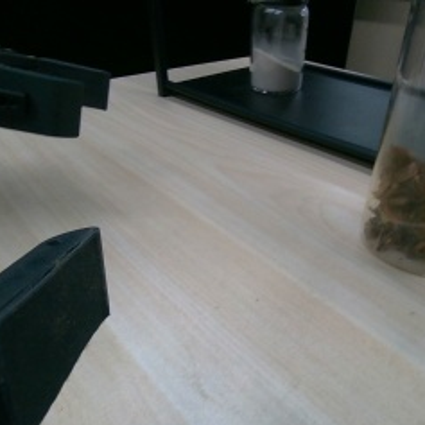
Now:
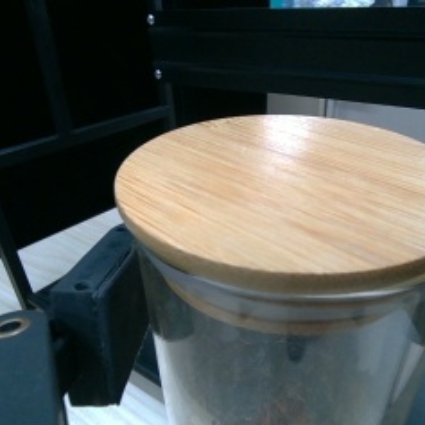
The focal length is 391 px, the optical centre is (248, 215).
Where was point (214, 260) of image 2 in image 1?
out of view
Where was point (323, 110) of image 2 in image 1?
hidden
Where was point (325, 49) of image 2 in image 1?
out of view
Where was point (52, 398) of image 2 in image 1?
on the gripper
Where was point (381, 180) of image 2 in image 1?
out of view
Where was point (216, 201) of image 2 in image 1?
out of view
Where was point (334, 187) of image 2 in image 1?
out of view
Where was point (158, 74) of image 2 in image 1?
out of view
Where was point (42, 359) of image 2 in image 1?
on the gripper
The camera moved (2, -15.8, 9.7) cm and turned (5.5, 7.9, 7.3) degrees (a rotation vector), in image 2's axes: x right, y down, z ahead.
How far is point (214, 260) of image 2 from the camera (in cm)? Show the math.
Same point in image 1: out of view, so can't triangulate
Estimated depth ≈ 5.4 cm
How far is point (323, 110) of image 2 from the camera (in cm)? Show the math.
Same point in image 1: hidden, so can't triangulate
Estimated depth ≈ 162.3 cm
